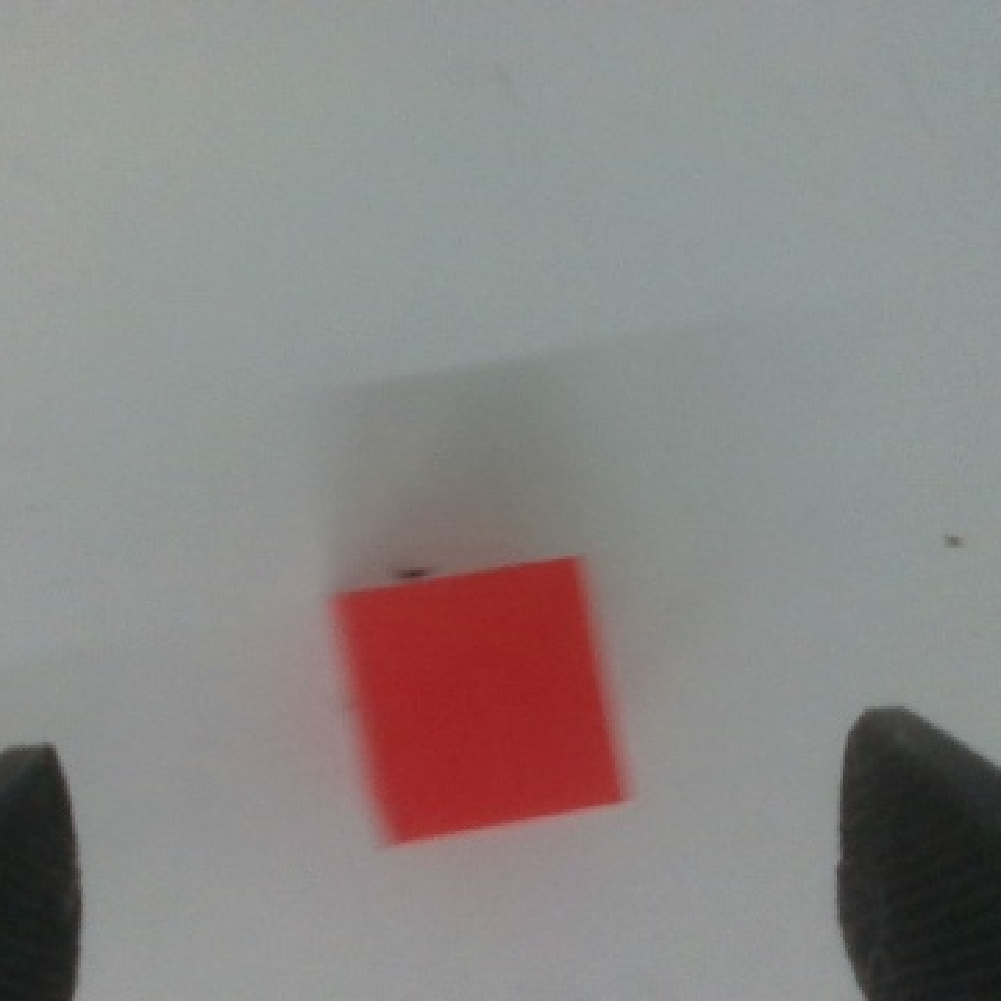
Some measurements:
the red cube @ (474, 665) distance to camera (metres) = 0.246
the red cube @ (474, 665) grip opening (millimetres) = 48
